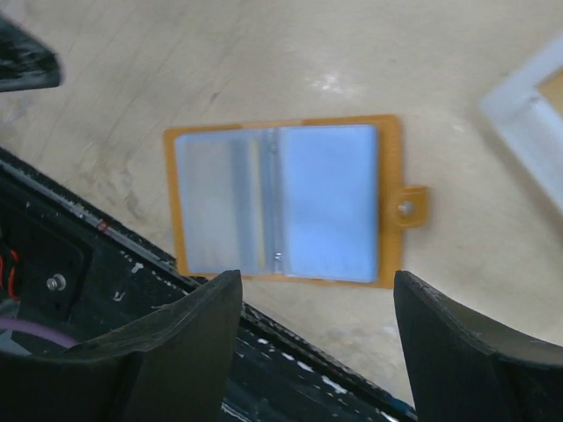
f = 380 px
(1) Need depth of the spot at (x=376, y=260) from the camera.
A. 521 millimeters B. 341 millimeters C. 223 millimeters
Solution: C
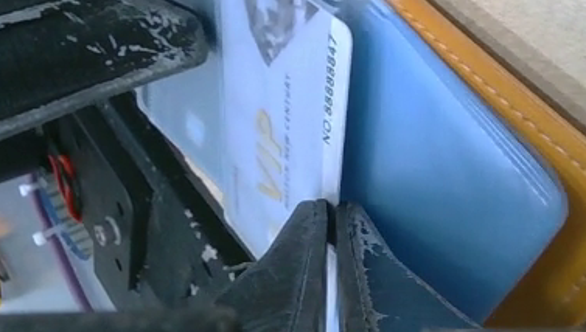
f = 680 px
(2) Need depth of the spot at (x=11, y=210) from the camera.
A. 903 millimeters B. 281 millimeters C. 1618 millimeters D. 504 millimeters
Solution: D
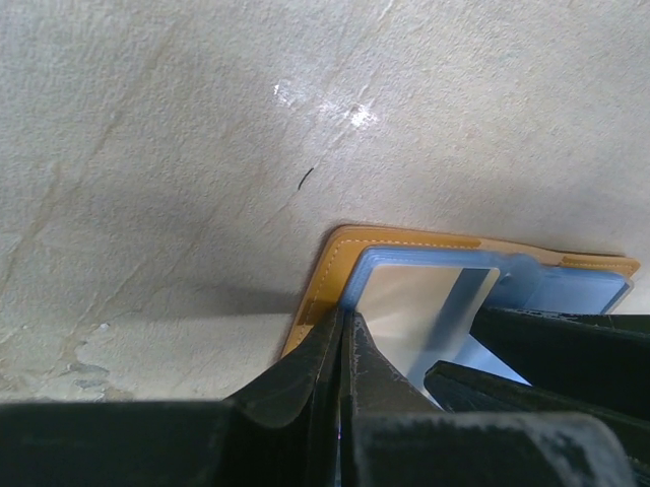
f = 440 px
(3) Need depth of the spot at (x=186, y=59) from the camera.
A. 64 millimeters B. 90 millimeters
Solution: B
